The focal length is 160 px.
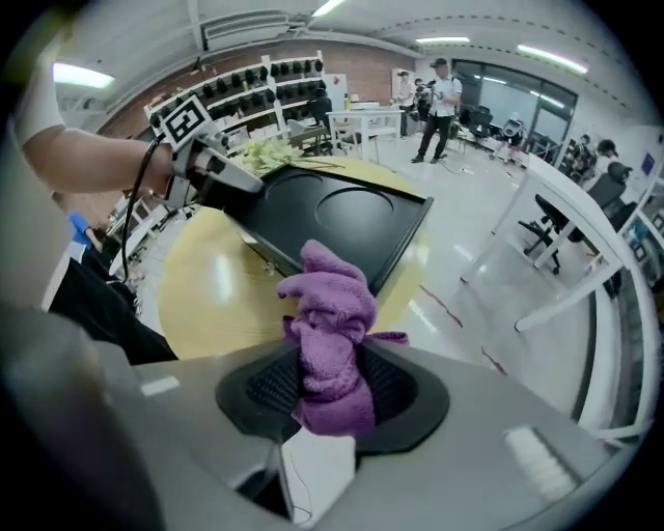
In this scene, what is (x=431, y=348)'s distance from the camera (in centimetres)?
72.0

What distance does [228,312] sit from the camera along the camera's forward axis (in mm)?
183

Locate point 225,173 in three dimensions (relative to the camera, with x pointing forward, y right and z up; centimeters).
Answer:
(17.3, -15.1, 11.6)

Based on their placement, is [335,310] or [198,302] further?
[198,302]

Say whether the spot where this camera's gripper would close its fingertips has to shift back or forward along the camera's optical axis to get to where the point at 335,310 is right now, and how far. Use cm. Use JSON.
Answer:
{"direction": "back", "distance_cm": 2.7}

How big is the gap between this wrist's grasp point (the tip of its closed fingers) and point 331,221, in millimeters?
85

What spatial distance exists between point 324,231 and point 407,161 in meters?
2.893

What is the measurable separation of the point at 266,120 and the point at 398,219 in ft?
11.209

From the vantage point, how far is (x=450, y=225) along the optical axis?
123.3cm

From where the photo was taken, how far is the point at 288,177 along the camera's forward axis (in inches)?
8.62

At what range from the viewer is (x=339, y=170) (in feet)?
1.280

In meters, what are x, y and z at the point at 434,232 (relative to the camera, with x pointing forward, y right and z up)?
(1.210, 0.860, 0.214)

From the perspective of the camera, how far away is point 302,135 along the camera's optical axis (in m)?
1.284

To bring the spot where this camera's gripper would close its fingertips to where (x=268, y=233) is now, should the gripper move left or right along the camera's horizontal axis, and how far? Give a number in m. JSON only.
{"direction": "left", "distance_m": 0.062}

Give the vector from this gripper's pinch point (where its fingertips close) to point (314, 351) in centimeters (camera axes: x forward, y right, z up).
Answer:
(-2.8, -0.4, 0.1)

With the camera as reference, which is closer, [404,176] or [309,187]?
[309,187]

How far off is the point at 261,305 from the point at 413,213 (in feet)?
0.656

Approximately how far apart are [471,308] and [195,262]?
132.6cm

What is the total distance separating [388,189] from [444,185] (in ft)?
7.306

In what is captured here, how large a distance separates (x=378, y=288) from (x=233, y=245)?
0.276 metres

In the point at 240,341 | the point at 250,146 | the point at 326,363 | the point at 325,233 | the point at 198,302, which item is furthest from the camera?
the point at 250,146

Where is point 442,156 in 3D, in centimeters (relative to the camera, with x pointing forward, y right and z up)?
(224.7, 199.8, 189.3)

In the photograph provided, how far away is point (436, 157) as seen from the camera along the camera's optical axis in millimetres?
2156

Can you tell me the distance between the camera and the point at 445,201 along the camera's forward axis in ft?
4.757

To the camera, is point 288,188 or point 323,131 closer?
point 288,188

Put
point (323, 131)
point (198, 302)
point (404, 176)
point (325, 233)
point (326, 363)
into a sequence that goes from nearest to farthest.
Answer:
point (326, 363) < point (325, 233) < point (198, 302) < point (323, 131) < point (404, 176)

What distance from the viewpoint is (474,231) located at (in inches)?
45.07
